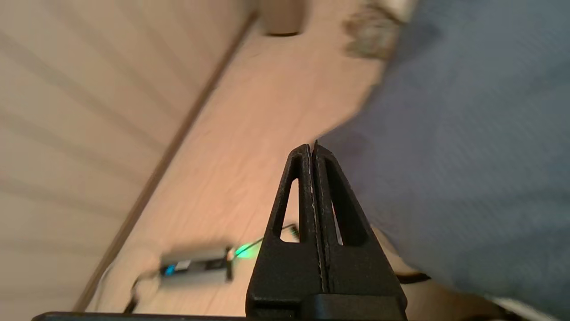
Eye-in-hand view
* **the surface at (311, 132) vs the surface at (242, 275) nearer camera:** surface at (242, 275)
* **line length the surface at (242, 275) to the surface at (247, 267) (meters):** 0.030
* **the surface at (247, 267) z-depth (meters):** 0.990
